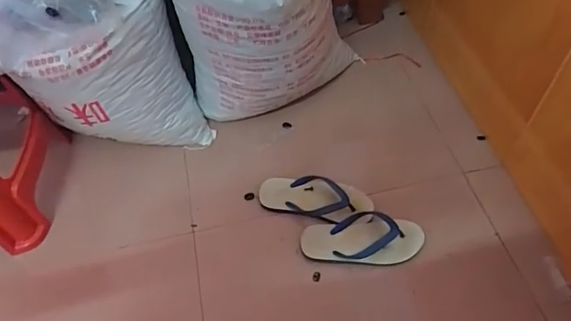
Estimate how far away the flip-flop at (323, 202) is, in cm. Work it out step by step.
Edge pixels: (260, 185), (374, 209)
Physical size ≈ 24.6 cm
Size in the image = √((374 - 260)² + (209 - 185)²) = 116 px
Focal length ≈ 450 px
Distance = focal length · physical size / size in the image = 450 · 24.6 / 116 = 95.4 cm
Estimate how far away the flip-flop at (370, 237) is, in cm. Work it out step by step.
Edge pixels: (302, 232), (424, 242)
Physical size ≈ 24.3 cm
Size in the image = √((424 - 302)² + (242 - 232)²) = 122 px
Distance = focal length · physical size / size in the image = 450 · 24.3 / 122 = 89.6 cm
